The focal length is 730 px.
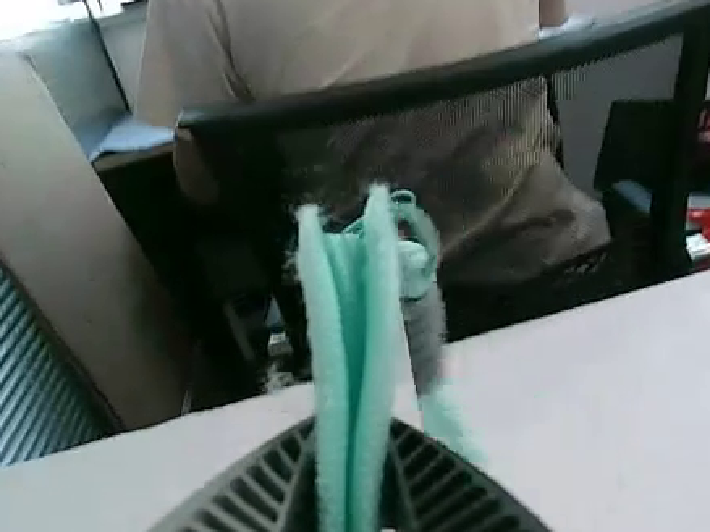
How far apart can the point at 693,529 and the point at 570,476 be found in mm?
74

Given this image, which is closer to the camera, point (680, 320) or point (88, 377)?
point (680, 320)

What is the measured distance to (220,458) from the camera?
0.54 meters

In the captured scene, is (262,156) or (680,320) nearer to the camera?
(680,320)

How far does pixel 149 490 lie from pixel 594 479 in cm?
31.2

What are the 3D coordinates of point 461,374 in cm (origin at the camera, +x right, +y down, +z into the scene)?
(8.0, 8.1, 54.2)

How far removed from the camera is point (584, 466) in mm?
416

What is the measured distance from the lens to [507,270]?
2.820 ft

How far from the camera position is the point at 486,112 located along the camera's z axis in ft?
2.57

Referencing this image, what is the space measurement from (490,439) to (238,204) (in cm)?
45.6

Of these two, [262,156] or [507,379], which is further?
[262,156]

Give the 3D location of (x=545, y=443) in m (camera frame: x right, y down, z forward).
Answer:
(0.117, 0.110, 0.443)

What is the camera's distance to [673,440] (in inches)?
16.27

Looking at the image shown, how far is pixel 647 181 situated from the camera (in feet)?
2.80

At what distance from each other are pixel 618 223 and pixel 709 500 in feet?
1.87

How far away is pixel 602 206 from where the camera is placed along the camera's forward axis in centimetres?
89.9

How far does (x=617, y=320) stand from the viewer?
1.794 ft

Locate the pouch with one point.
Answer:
(356, 299)
